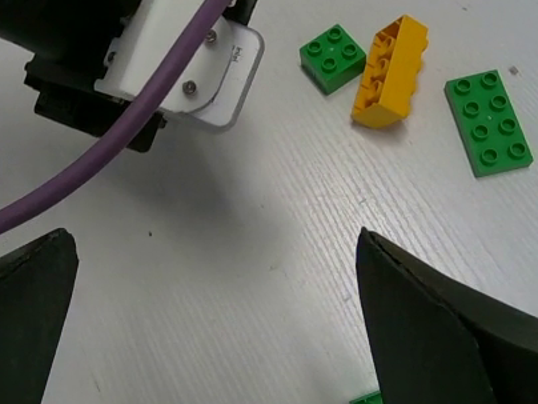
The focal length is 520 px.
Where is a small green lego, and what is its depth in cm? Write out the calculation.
Pixel: (333, 58)
Edge pixels: (310, 75), (356, 44)
Size in pixels = sqrt((356 - 310)**2 + (75 - 44)**2) = 55 px
Physical size ~ 3.5 cm
Depth = focal length * physical size / size in pixels = 520 * 3.5 / 55 = 33.1 cm
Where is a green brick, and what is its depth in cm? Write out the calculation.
Pixel: (484, 114)
Edge pixels: (459, 134), (515, 114)
Size in pixels = sqrt((515 - 459)**2 + (134 - 114)**2) = 59 px
Physical size ~ 3.4 cm
Depth = focal length * physical size / size in pixels = 520 * 3.4 / 59 = 30.0 cm
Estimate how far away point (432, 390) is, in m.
0.093
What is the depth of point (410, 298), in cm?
10.4
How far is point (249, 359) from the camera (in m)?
0.304
